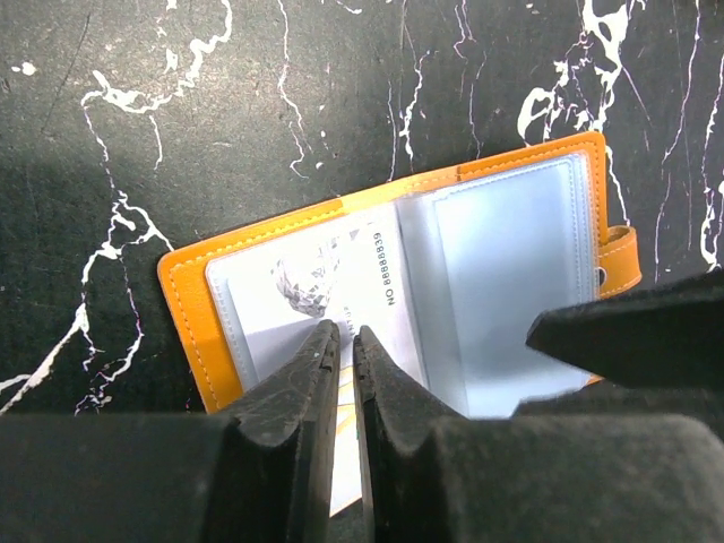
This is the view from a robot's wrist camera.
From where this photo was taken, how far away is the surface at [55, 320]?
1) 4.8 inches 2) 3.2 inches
1
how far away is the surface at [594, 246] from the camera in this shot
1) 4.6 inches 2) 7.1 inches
2
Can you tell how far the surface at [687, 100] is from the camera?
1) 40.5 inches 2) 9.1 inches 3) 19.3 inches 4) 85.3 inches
2
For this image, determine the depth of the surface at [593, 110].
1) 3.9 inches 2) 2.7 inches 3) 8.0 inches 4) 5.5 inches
3
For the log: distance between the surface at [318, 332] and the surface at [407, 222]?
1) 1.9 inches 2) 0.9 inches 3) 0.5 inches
1
